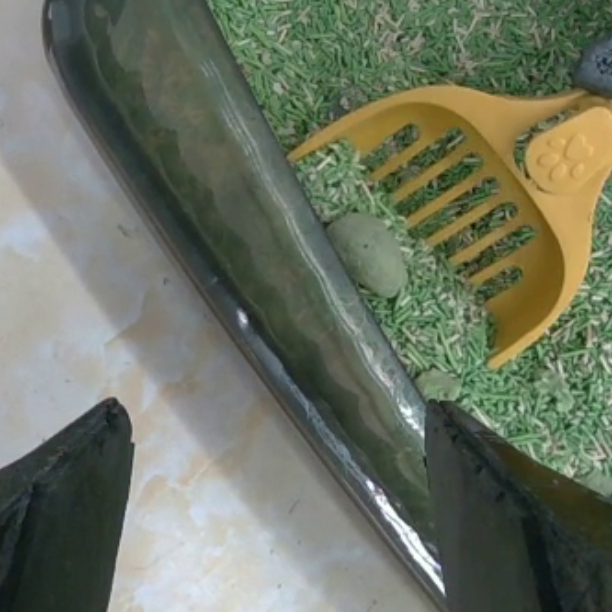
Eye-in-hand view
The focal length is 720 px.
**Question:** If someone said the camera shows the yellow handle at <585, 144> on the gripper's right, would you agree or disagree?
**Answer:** agree

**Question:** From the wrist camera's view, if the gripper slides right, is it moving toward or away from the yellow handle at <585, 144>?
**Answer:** toward

